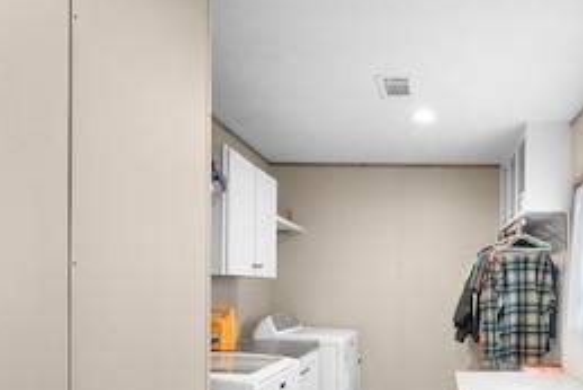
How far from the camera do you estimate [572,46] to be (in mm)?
2340

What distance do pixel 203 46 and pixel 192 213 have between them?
0.60 meters

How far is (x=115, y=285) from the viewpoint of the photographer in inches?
60.0

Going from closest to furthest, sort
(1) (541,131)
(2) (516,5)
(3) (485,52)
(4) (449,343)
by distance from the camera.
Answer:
(2) (516,5), (3) (485,52), (1) (541,131), (4) (449,343)

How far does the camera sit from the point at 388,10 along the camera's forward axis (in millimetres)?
2258

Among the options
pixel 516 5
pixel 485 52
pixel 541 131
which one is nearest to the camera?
pixel 516 5

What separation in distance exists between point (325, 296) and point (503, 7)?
332 cm

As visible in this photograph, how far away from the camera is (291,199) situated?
517cm

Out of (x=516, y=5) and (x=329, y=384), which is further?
(x=329, y=384)

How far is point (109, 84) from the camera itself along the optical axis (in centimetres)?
158

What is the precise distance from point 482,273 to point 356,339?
4.63ft

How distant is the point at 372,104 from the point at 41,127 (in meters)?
2.36

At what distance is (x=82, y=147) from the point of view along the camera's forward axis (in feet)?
4.74

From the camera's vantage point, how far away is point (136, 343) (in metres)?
1.59

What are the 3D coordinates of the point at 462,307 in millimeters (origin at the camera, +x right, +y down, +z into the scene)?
(1345, 871, 3896)

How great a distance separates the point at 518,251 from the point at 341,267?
6.16 feet

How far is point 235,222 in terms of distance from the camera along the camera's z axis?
3.30 m

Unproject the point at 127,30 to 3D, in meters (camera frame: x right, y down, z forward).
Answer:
(-0.38, -0.41, 1.69)

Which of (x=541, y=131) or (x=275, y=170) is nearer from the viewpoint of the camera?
(x=541, y=131)

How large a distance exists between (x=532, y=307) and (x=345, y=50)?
6.98 ft

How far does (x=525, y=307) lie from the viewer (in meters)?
3.41

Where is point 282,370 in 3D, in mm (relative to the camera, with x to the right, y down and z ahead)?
(-23, 840, 2524)

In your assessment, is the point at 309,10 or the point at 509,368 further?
the point at 509,368
